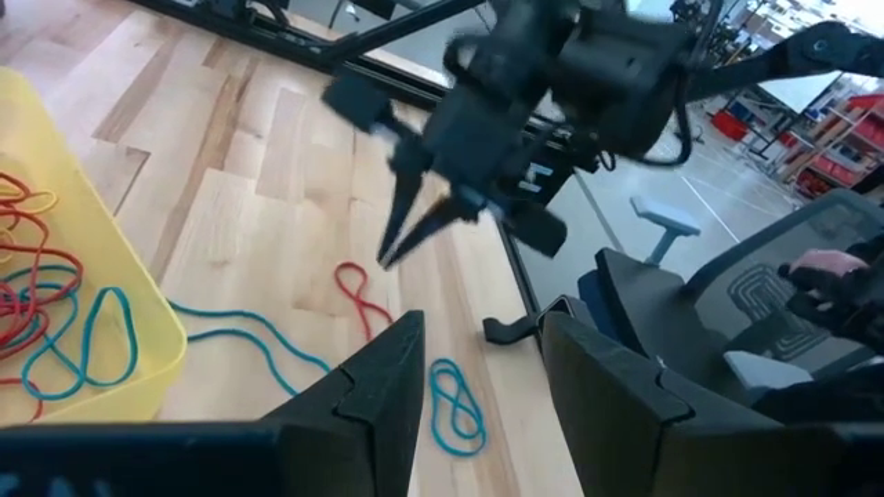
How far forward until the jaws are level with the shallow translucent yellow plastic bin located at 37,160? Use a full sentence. Measured along the approach axis, the fingertips are short of the shallow translucent yellow plastic bin located at 37,160 by 0.203 meters.
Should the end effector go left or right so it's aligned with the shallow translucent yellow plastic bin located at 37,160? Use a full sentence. Relative to the gripper, the shallow translucent yellow plastic bin located at 37,160 is on the left.
